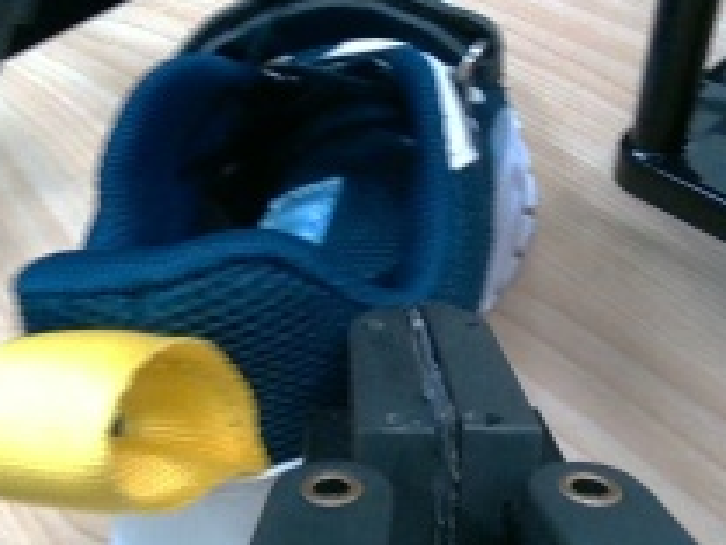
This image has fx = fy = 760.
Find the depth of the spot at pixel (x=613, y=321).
20.5 cm
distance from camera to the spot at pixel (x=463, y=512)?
7.5 cm
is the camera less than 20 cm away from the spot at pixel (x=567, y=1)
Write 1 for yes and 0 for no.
0
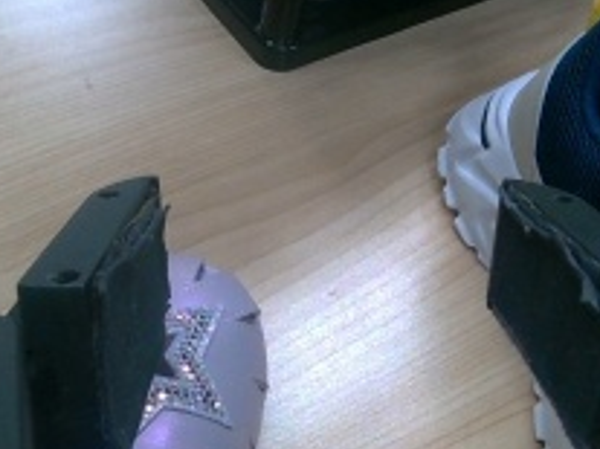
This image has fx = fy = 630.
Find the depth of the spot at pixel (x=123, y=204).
9.7 cm
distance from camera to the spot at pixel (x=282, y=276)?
23.0 cm
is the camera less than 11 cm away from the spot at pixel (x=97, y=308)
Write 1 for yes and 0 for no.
1
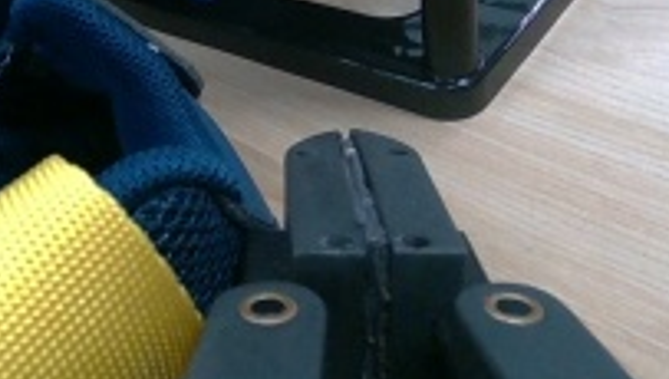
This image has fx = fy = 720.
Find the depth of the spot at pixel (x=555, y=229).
19.4 cm
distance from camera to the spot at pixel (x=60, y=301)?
7.7 cm
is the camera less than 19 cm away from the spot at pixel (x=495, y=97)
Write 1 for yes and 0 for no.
0
